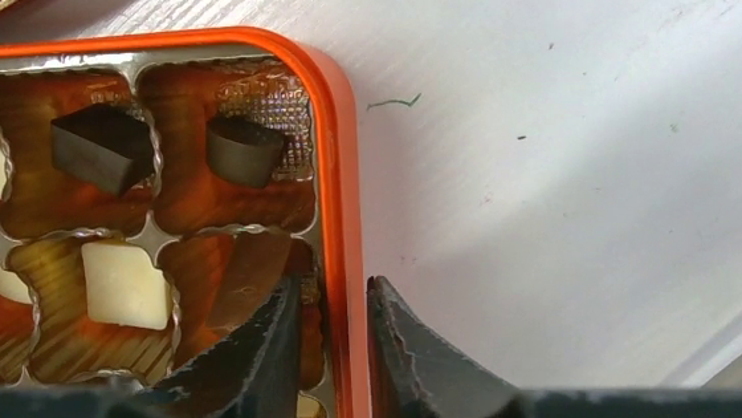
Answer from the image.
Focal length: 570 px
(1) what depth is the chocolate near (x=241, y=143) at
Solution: 160 mm
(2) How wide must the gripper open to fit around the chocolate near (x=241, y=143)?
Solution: 21 mm
